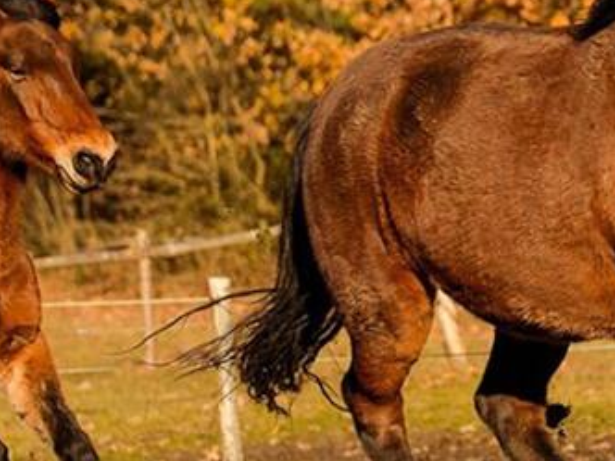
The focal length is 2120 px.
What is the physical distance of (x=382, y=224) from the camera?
815 cm

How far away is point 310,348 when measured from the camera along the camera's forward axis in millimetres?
8866

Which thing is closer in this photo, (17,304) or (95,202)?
(17,304)

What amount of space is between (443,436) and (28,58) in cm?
647

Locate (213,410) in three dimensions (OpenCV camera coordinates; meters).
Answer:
(-0.77, 1.48, 17.54)

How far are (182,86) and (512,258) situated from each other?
22.4m

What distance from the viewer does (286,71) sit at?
28.7 metres

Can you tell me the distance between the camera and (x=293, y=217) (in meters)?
8.97

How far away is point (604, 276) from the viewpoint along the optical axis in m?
7.25

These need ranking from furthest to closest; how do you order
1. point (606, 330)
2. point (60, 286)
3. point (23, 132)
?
point (60, 286), point (23, 132), point (606, 330)

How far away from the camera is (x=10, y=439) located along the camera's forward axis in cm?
1738

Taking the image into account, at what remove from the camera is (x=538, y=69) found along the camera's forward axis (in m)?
7.60

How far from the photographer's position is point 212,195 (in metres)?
28.4

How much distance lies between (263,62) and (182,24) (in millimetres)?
2516

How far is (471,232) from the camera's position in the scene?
25.0 feet

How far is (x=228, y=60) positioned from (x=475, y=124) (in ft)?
71.0

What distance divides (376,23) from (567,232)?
16867mm

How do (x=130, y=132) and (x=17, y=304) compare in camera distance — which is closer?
(x=17, y=304)

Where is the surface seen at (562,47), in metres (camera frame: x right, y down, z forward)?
(0.92, -0.66, 7.61)

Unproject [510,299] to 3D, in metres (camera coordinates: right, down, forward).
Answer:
(0.73, 0.24, 7.56)

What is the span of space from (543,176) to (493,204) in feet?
0.87

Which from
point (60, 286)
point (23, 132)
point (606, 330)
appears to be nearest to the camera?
point (606, 330)

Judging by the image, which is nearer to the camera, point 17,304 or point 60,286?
point 17,304
